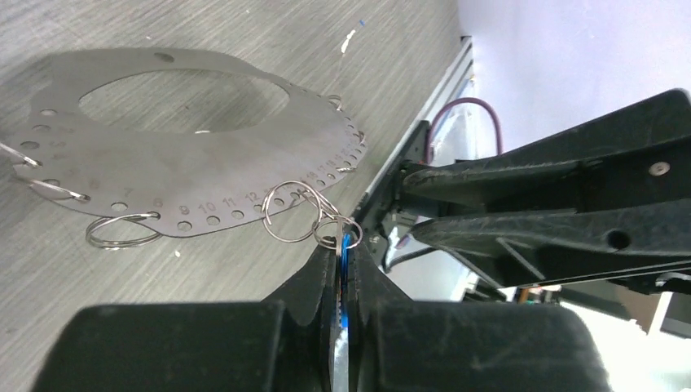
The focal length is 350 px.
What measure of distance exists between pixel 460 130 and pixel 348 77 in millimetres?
354

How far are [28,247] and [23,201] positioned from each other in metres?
0.021

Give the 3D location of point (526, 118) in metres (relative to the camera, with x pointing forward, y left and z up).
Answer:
(0.634, -0.327, 0.144)

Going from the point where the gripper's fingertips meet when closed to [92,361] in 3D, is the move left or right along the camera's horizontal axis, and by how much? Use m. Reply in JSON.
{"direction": "left", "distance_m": 0.020}

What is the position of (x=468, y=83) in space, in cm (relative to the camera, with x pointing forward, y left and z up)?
(61.5, -21.7, 20.1)

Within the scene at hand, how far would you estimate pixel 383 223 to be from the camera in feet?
1.379

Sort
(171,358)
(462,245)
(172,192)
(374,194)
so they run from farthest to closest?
(374,194) → (462,245) → (172,192) → (171,358)

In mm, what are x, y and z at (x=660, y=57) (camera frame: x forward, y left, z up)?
(467, -422, 190)

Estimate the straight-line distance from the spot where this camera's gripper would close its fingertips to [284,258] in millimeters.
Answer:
164

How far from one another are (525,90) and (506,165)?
1.736 ft

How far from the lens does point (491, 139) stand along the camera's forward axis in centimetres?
69.2

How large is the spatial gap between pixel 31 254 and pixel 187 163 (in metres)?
0.086

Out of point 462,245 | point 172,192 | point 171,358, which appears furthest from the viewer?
point 462,245

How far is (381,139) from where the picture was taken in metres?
0.401

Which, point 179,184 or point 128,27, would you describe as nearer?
point 179,184

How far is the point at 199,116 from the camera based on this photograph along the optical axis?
21.1 centimetres

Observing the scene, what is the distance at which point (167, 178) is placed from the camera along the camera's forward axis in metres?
0.138

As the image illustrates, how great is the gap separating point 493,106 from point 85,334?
71.1cm

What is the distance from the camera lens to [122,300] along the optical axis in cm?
19.4

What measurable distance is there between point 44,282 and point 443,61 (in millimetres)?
502

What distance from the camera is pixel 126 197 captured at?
128mm

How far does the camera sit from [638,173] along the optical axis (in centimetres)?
15.2

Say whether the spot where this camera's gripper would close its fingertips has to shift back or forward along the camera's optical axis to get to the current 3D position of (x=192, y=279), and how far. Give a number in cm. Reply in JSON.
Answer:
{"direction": "forward", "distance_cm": 7.9}

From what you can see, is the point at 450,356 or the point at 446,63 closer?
the point at 450,356

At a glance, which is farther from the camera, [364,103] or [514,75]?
[514,75]

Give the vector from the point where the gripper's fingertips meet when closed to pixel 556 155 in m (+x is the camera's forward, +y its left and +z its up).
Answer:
(0.005, -0.096, 0.037)

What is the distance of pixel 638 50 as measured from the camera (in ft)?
1.554
